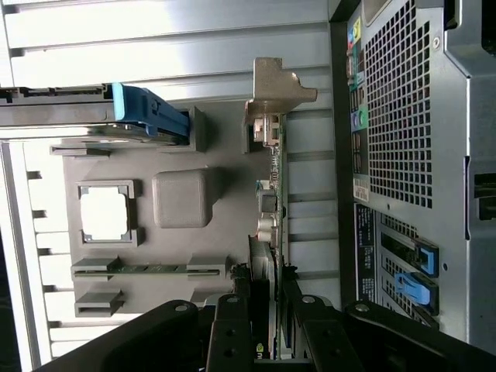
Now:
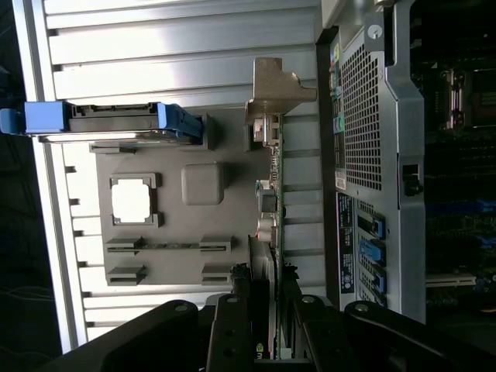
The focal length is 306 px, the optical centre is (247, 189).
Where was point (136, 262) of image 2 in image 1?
[111, 287]
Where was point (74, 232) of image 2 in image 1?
[39, 250]
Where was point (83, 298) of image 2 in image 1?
[49, 329]
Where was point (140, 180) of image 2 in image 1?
[115, 189]
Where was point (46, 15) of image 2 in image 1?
out of view
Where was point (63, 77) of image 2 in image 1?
[22, 64]
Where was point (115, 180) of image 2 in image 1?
[85, 189]
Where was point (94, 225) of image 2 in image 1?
[63, 242]
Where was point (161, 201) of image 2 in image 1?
[141, 214]
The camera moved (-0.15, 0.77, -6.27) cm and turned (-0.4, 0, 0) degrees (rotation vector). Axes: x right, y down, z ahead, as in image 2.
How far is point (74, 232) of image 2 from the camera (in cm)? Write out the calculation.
In image 1: (39, 250)
Lens distortion: small
With the camera's turn undone = (39, 250) rotated by (0.4, 0, 0) degrees = (39, 248)
Disparity in x = 39 - 74 = -35 px
Pixels from centre = 39 - 247 = -208 px
Depth = (focal length · move right - pixels from centre · move ahead) / disparity = (306 · (-0.15) - (-208) · (-6.27)) / (-35) = (-45.9 - 1304.16) / (-35) = -1350.06 / (-35) = 38.6 cm
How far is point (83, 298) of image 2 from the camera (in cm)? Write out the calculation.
In image 1: (49, 329)
Lens distortion: small
With the camera's turn undone = (49, 329) rotated by (0.4, 0, 0) degrees = (50, 326)
Disparity in x = 50 - 83 = -33 px
Pixels from centre = 50 - 247 = -197 px
Depth = (focal length · move right - pixels from centre · move ahead) / disparity = (306 · (-0.15) - (-197) · (-6.27)) / (-33) = (-45.9 - 1235.19) / (-33) = -1281.09 / (-33) = 38.8 cm
